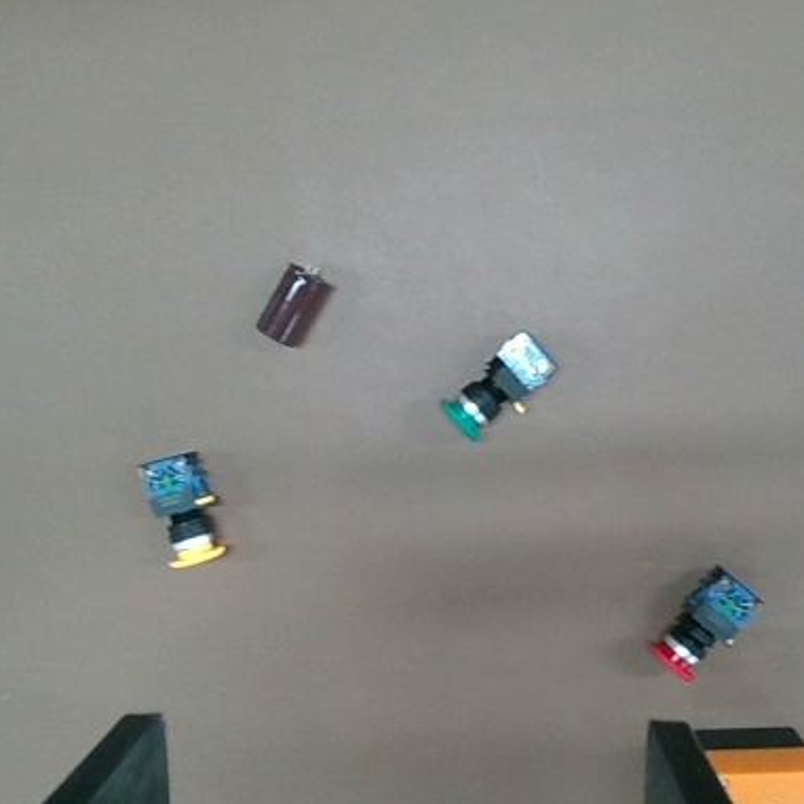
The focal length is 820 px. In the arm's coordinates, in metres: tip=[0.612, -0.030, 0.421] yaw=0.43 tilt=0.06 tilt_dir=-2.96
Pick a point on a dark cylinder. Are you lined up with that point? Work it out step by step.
Dark cylinder: at (300, 294)
Going straight down, the gripper lands at: (480, 464)
Error right in the picture ~ -0.119 m
Error up in the picture ~ 0.119 m
Picture right, in the arm's axes = (cos(yaw), sin(yaw)) = (cos(0.43), sin(0.43)) = (0.909, 0.417)
Picture up, in the arm's axes = (-sin(yaw), cos(yaw)) = (-0.417, 0.909)
Move = error right * picture right + error up * picture up = -0.119 * (0.909, 0.417) + 0.119 * (-0.417, 0.909) = (-0.158, 0.059) m
Target = tip + move = (0.612, -0.030) + (-0.158, 0.059) = (0.454, 0.029) m
Distance to move = sqrt((-0.158)**2 + 0.059**2) = 0.169 m
Lined up (within 0.02 m)? 0.169 >= 0.02, so no
